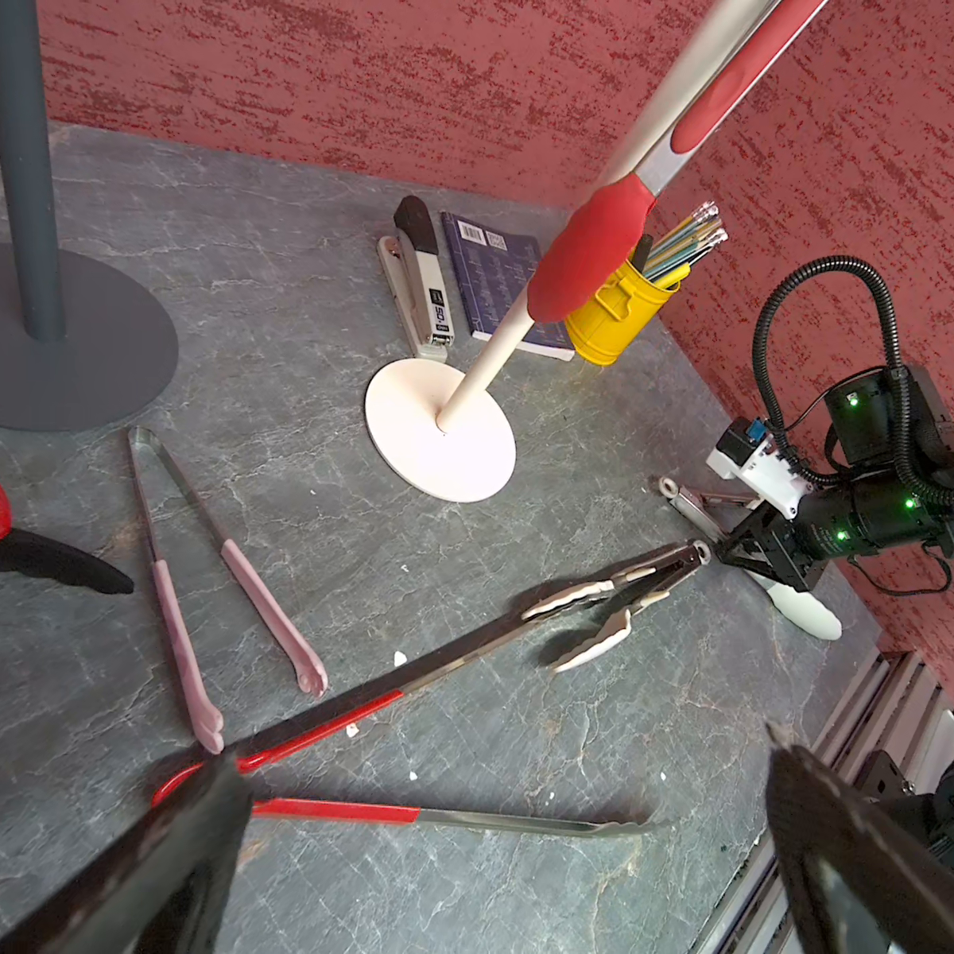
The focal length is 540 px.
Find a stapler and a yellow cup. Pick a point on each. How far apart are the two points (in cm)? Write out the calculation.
Stapler: pixel (409, 250), depth: about 50.0 cm
Yellow cup: pixel (626, 303), depth: about 58.5 cm
Difference across the image: about 22.2 cm
Depth difference = 58.5 - 50.0 = 8.5 cm
Total distance = sqrt(difference across the image^2 + depth difference^2) = sqrt(22.2^2 + 8.5^2) = 23.8 cm
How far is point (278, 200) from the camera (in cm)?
50.6
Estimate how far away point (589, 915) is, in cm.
32.1
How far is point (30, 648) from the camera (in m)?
0.253
